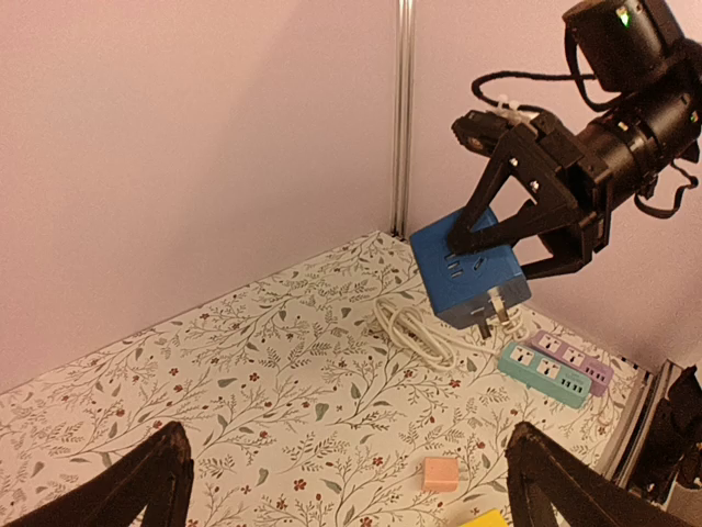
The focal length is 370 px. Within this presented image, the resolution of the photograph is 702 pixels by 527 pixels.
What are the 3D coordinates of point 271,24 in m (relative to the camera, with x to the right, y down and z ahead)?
(-0.134, -0.412, 0.566)

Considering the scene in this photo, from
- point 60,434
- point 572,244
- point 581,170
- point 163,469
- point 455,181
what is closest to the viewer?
point 163,469

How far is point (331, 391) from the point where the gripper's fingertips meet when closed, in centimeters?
47.1

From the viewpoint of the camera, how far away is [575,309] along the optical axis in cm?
67.3

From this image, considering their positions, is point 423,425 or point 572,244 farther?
point 423,425

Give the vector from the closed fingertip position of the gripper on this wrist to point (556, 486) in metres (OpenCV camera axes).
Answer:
(0.047, 0.000, -0.027)

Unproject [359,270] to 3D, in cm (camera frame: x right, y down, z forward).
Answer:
(2.5, 2.8, 81.3)

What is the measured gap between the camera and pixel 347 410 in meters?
0.508

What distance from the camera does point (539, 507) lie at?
75 mm

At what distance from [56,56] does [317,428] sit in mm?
653

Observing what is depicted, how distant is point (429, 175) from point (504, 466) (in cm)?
66.2

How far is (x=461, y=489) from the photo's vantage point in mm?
394

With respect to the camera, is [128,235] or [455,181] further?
[455,181]

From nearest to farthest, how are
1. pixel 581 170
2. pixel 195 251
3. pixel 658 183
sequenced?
1. pixel 581 170
2. pixel 658 183
3. pixel 195 251

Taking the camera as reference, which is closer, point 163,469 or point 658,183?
point 163,469

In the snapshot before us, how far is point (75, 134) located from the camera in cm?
43.8

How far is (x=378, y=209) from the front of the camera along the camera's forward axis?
945 millimetres

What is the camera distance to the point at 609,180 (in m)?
0.169

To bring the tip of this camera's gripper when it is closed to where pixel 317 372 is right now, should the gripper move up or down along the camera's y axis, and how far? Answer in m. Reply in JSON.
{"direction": "down", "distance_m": 0.129}

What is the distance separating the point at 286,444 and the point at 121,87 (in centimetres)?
57.3

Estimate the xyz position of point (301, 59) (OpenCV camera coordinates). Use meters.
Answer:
(-0.087, -0.371, 0.634)

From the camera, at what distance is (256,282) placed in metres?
0.782

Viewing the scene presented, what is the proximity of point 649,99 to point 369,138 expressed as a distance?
2.260ft

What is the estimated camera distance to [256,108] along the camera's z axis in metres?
0.622

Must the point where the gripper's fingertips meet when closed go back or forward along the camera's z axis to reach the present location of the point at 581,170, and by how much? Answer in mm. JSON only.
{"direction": "forward", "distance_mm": 84}

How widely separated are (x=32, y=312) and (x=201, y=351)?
0.318 meters

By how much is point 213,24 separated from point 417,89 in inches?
19.15
